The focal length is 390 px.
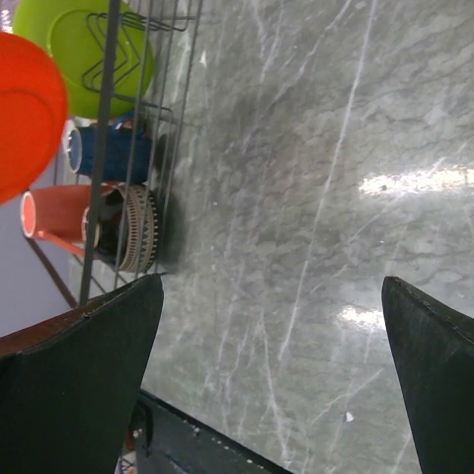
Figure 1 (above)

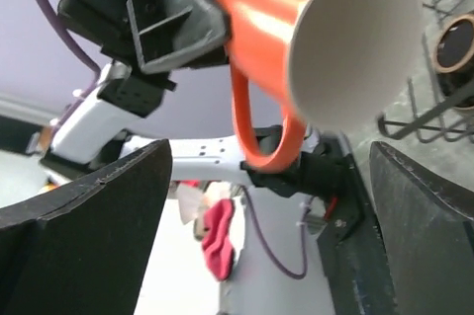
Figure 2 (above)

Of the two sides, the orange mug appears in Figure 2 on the right.
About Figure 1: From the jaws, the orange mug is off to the left as seen in the photo.
